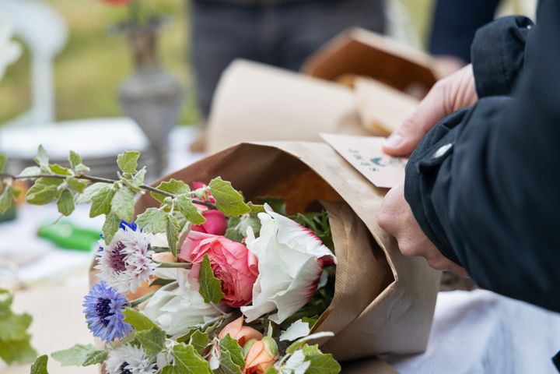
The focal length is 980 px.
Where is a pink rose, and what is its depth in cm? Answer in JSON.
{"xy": [223, 265], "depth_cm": 71.1}
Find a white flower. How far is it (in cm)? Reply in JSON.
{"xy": [285, 266], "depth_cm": 70.2}
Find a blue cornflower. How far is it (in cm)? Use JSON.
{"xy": [106, 312], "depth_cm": 69.0}
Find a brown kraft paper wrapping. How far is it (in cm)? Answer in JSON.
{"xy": [359, 242], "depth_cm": 72.9}
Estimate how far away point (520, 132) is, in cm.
57.7
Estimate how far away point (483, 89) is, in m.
0.801
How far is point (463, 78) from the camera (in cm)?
85.4
